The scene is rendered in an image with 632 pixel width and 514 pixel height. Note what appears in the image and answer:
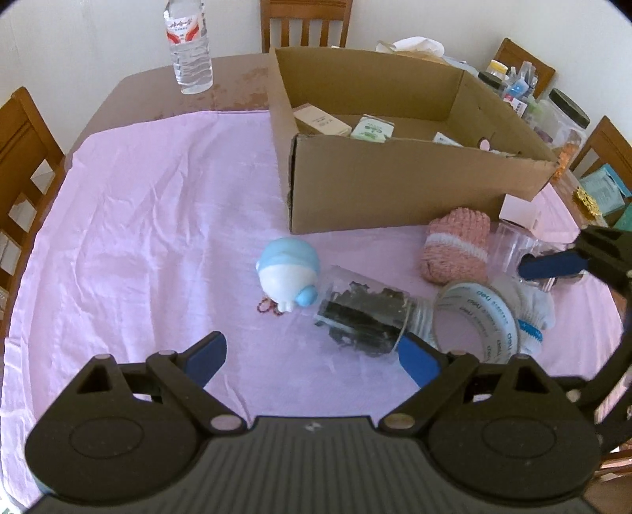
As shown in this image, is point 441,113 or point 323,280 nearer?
point 323,280

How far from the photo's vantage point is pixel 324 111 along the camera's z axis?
14.76 inches

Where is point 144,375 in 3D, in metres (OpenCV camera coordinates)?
(-0.055, 0.035, 0.081)

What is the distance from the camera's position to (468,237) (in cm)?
24.1

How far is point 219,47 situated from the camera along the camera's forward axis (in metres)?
0.975

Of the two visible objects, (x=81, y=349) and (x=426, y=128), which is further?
(x=426, y=128)

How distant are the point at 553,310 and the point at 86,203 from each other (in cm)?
50.6

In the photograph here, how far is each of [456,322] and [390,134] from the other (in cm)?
24.3

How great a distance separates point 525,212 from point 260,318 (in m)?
0.266

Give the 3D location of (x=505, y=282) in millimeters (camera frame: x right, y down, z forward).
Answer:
(168, 12, 220)

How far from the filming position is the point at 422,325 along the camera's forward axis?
0.579ft

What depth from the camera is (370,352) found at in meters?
0.194

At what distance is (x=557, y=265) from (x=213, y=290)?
26.7 cm

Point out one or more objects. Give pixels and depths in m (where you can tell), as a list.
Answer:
- clear plastic bottle (514, 245)
- small pink box (521, 212): 0.236 m
- open cardboard box (395, 190): 0.230 m
- white glove (533, 316): 0.205 m
- water bottle (190, 48)

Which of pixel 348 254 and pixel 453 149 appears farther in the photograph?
pixel 348 254

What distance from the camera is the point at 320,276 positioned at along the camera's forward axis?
0.696 feet

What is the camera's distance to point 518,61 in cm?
89.8

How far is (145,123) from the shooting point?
0.357m
